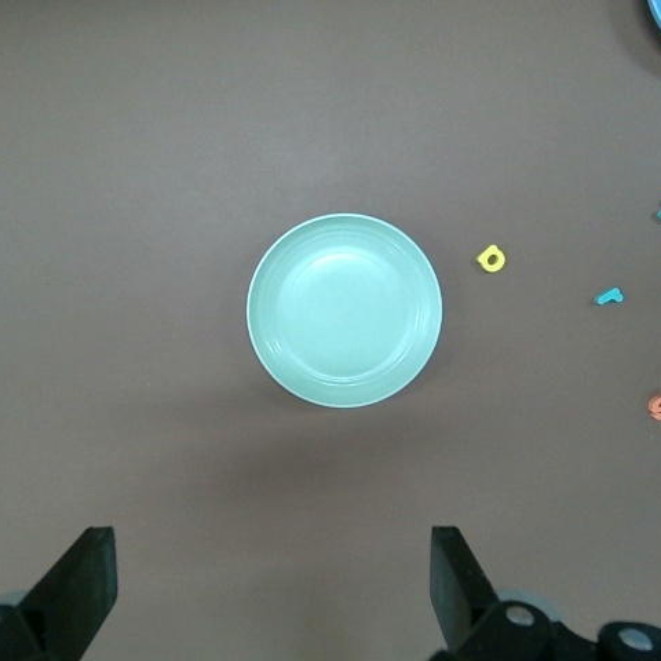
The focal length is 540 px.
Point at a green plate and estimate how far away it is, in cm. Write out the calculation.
Position in the image: (346, 296)
Edge pixels: (276, 242), (412, 379)
Span in pixels = √((412 − 276)² + (379 − 242)²) = 193 px
Physical span ≈ 19.7 cm
Depth = focal length × physical span ÷ span in pixels = 540 × 19.7 ÷ 193 = 55.1 cm
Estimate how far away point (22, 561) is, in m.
0.598
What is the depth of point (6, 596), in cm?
60.4
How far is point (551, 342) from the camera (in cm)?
57.4
